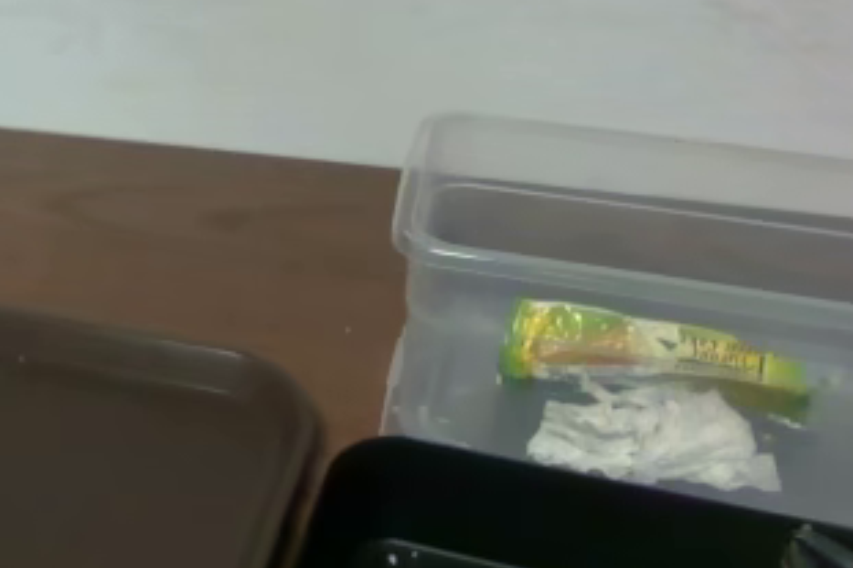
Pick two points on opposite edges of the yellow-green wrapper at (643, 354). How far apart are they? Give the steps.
Physical span ≈ 12.9 cm
Edges: (508, 335), (804, 378)
Span in pixels = √((804 - 508)² + (378 - 335)²) = 299 px
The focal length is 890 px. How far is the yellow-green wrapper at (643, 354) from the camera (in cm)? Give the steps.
Depth = focal length × physical span / span in pixels = 890 × 12.9 / 299 = 38.4 cm
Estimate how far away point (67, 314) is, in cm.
44.0
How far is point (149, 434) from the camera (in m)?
0.36
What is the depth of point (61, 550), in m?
0.31
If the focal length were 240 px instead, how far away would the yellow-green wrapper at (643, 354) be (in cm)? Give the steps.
Depth = focal length × physical span / span in pixels = 240 × 12.9 / 299 = 10.4 cm
